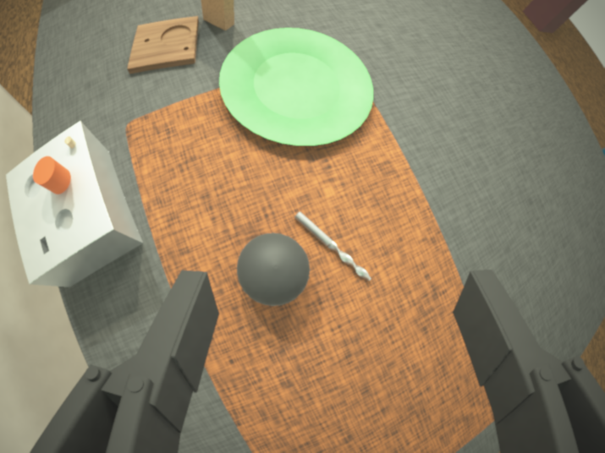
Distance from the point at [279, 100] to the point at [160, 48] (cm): 19 centimetres
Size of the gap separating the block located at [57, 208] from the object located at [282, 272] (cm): 11 centimetres
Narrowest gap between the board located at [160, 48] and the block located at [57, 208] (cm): 12 centimetres
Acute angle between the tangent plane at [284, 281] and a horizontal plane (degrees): 24°
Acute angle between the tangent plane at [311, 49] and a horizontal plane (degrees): 21°
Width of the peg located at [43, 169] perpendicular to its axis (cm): 3 centimetres
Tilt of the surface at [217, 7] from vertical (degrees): 0°
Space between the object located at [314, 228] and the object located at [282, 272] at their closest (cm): 3 centimetres
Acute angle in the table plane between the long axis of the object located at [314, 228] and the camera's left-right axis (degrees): 41°
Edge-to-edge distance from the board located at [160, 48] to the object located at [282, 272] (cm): 25 centimetres
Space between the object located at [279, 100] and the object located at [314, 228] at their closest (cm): 7 centimetres
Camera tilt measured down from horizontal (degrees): 75°
